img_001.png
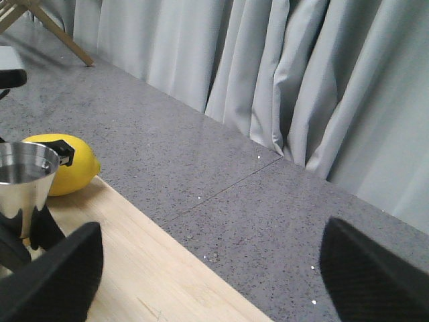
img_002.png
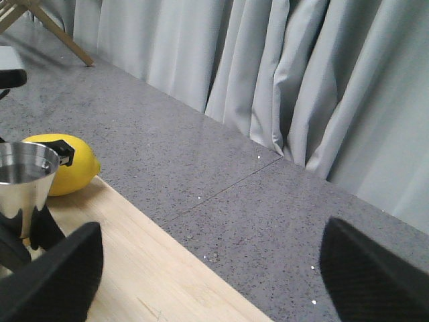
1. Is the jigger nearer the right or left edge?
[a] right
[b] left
b
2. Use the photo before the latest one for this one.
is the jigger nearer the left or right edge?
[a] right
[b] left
b
